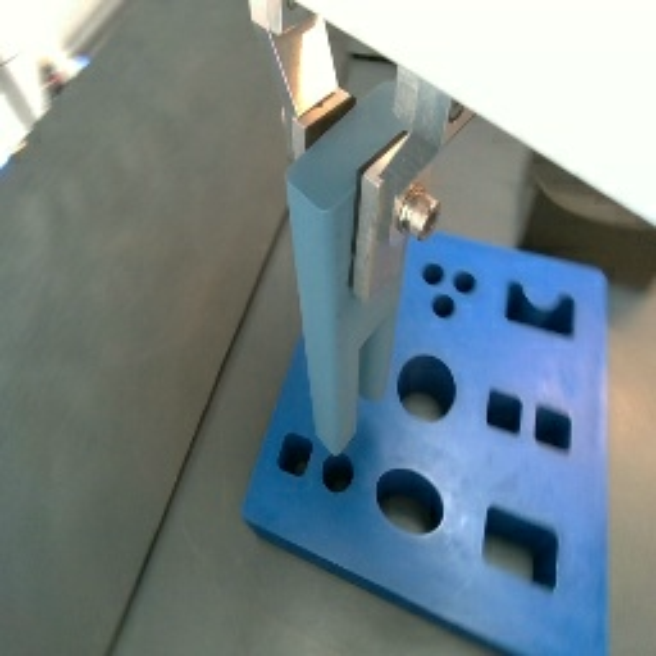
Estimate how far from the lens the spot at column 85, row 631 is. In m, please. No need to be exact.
The depth is 0.29 m.
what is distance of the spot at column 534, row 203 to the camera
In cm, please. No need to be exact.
36 cm or so.
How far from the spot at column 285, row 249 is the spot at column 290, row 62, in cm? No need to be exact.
Around 33 cm, point to point.
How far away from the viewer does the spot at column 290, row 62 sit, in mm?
About 121 mm.
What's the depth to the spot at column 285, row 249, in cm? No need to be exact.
Looks like 45 cm.
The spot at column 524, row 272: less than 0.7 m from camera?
Yes
